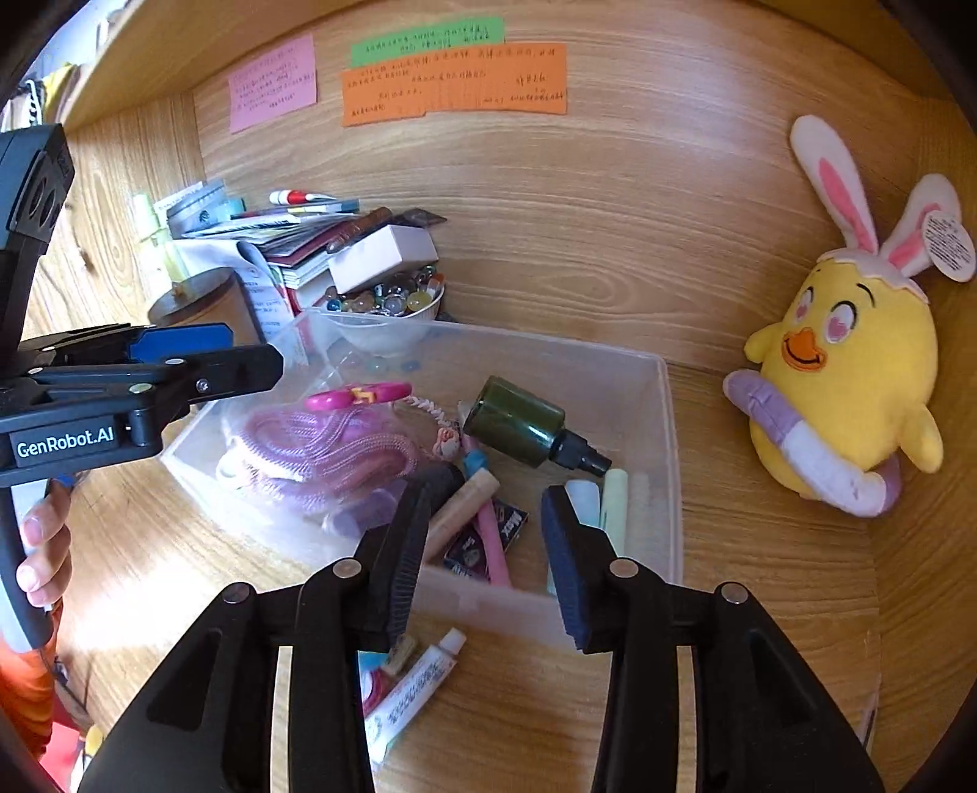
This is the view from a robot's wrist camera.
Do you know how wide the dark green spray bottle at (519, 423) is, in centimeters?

4.0

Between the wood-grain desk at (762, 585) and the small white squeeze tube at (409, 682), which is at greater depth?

wood-grain desk

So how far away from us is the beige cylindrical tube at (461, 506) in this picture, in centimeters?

19.1

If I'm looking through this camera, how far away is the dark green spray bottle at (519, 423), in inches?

8.6

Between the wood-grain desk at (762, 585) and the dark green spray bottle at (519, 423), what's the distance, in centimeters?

19.0

